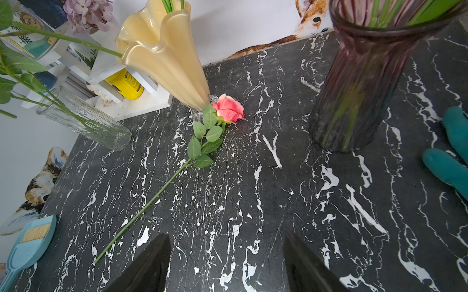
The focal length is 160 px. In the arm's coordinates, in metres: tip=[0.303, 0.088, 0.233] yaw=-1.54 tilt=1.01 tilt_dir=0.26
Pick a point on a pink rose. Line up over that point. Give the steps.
Pink rose: at (229, 110)
Going straight down, the gripper lands at: (275, 243)
Gap right in the image: about -0.063 m
Gap up in the image: about 0.249 m
Image right, in the arm's axes = (cos(yaw), sin(yaw)) = (cos(-1.54), sin(-1.54)) = (0.031, -1.000)
Image up, in the arm's axes = (-sin(yaw), cos(yaw)) = (1.000, 0.031)
Move = gap right * image right + gap up * image up = -0.063 * (0.031, -1.000) + 0.249 * (1.000, 0.031) = (0.247, 0.071) m
New position = tip + move = (0.303, 0.088) + (0.247, 0.071) = (0.550, 0.159) m
Length of the move = sqrt(0.247^2 + 0.071^2) = 0.257 m
Already lined up (within 0.02 m)? 0.257 >= 0.02, so no
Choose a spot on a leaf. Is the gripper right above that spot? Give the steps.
Leaf: at (194, 151)
Going straight down, the gripper lands at: (275, 243)
Gap right in the image: about -0.163 m
Gap up in the image: about 0.180 m
Image right, in the arm's axes = (cos(yaw), sin(yaw)) = (cos(-1.54), sin(-1.54)) = (0.031, -1.000)
Image up, in the arm's axes = (-sin(yaw), cos(yaw)) = (1.000, 0.031)
Move = gap right * image right + gap up * image up = -0.163 * (0.031, -1.000) + 0.180 * (1.000, 0.031) = (0.175, 0.169) m
New position = tip + move = (0.303, 0.088) + (0.175, 0.169) = (0.478, 0.257) m
Length of the move = sqrt(0.175^2 + 0.169^2) = 0.243 m
Lined up (within 0.02 m)? 0.243 >= 0.02, so no
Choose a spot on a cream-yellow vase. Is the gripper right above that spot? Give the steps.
Cream-yellow vase: at (178, 67)
Going straight down, the gripper lands at: (275, 243)
Gap right in the image: about -0.113 m
Gap up in the image: about 0.250 m
Image right, in the arm's axes = (cos(yaw), sin(yaw)) = (cos(-1.54), sin(-1.54)) = (0.031, -1.000)
Image up, in the arm's axes = (-sin(yaw), cos(yaw)) = (1.000, 0.031)
Move = gap right * image right + gap up * image up = -0.113 * (0.031, -1.000) + 0.250 * (1.000, 0.031) = (0.246, 0.121) m
New position = tip + move = (0.303, 0.088) + (0.246, 0.121) = (0.549, 0.209) m
Length of the move = sqrt(0.246^2 + 0.121^2) = 0.274 m
Lined up (within 0.02 m)? 0.274 >= 0.02, so no
